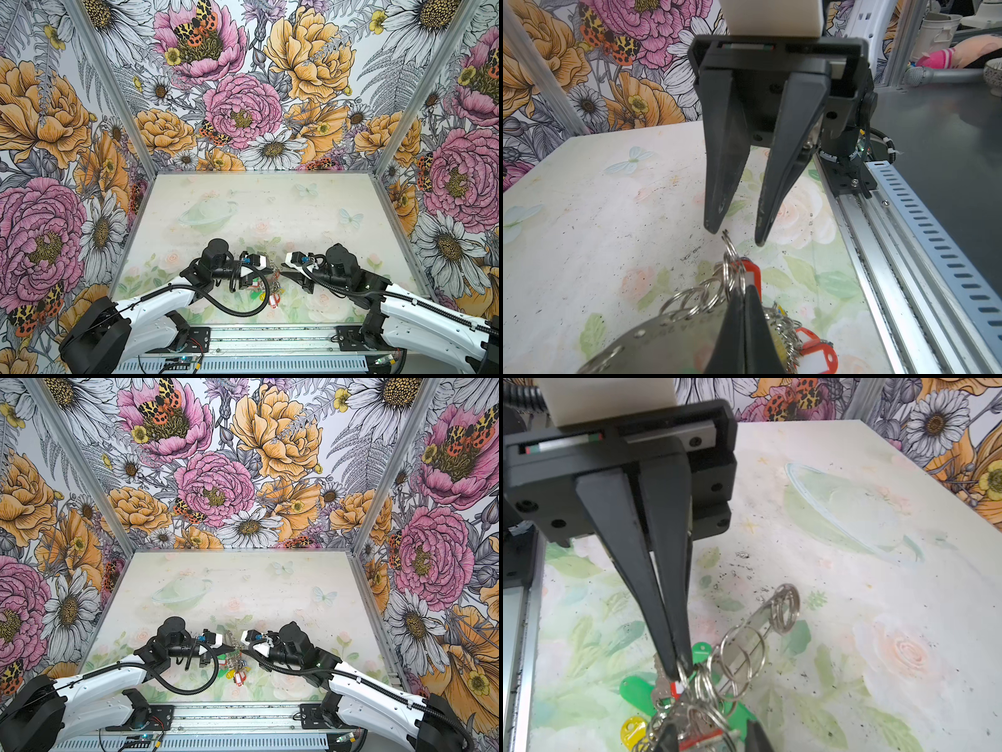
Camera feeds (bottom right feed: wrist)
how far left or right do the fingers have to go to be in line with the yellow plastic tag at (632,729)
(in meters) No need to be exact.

0.06 m left

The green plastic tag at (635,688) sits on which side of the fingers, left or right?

left

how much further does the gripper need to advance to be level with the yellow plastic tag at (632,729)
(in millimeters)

98 mm

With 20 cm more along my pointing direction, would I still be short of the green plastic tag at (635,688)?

no

